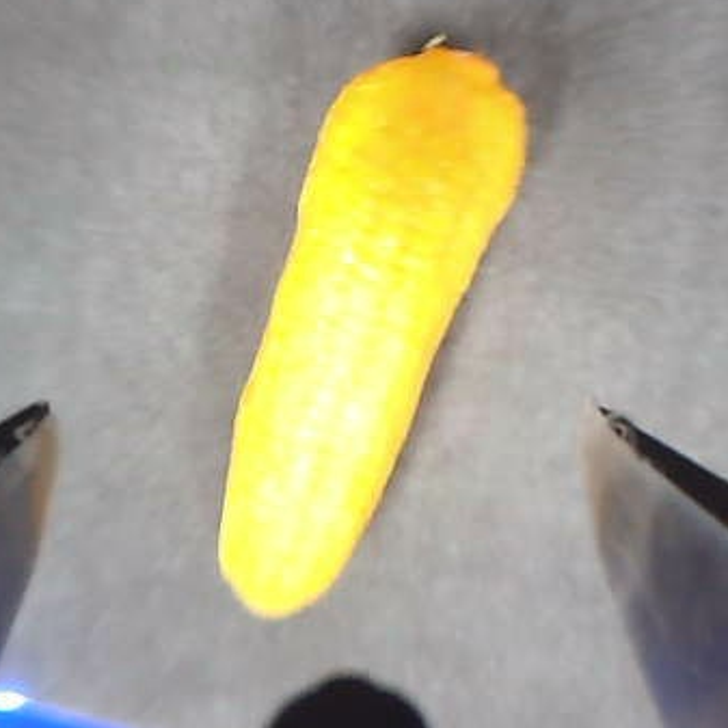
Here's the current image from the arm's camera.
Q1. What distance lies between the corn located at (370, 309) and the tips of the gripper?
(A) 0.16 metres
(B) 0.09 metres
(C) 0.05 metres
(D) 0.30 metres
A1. B

